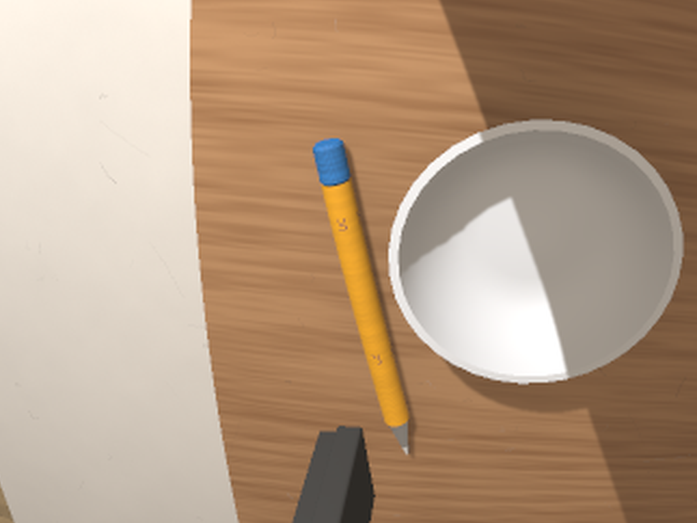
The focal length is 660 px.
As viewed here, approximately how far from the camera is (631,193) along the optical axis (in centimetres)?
19.3

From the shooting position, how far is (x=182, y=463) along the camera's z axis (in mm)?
304

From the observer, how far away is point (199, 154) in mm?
226

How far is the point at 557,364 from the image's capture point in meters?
0.216

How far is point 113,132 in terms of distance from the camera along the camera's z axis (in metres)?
0.229

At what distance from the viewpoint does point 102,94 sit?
0.729 feet

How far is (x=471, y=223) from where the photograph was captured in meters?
0.217
